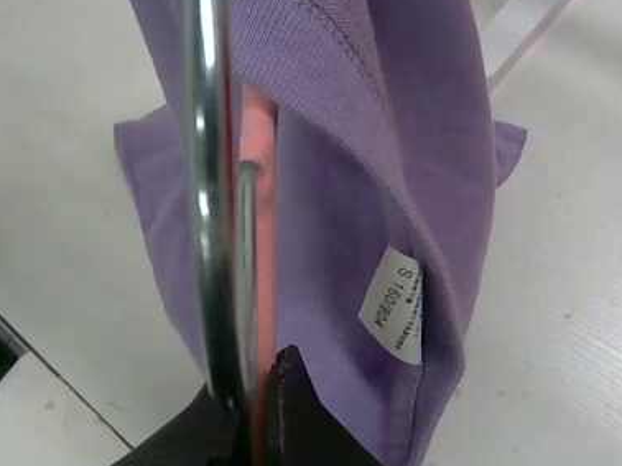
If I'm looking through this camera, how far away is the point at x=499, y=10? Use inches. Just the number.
19.7

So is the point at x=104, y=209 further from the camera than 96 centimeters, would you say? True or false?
false

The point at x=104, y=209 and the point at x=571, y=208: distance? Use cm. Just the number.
35.1

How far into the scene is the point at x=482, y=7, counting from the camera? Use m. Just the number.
0.505

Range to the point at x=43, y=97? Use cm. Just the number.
59.6

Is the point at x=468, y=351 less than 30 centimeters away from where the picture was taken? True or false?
false

